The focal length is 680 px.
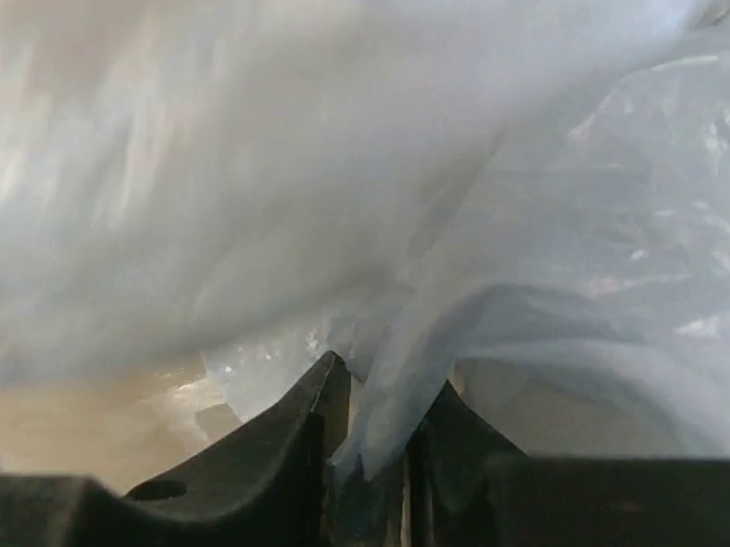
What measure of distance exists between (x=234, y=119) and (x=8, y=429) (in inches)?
3.58

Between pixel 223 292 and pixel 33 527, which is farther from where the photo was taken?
pixel 223 292

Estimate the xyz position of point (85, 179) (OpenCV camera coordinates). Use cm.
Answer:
(-6.1, -2.0, 15.2)

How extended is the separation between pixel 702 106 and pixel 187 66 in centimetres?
10.5

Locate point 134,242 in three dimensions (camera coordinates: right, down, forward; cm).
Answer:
(-5.0, -0.7, 15.2)

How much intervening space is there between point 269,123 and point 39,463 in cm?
9.4

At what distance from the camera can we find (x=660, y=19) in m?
0.13

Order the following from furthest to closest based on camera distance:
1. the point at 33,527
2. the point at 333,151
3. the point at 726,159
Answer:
the point at 333,151 > the point at 726,159 > the point at 33,527

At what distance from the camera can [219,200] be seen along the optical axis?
0.489 ft

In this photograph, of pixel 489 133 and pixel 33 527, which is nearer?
pixel 33 527

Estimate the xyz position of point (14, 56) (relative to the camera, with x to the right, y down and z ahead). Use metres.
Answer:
(-0.076, -0.047, 0.152)

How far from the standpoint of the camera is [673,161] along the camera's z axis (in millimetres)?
125

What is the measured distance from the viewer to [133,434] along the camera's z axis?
0.16 m

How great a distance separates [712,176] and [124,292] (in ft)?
0.41

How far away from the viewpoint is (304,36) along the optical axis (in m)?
0.14

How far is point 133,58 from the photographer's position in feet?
0.49

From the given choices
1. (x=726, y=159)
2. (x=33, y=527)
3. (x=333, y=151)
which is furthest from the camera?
(x=333, y=151)

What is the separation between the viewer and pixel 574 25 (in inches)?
5.22

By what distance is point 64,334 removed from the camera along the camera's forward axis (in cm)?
15.7

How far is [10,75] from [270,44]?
0.193ft

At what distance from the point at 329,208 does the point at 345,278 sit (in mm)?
16

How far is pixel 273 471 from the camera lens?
0.262 ft
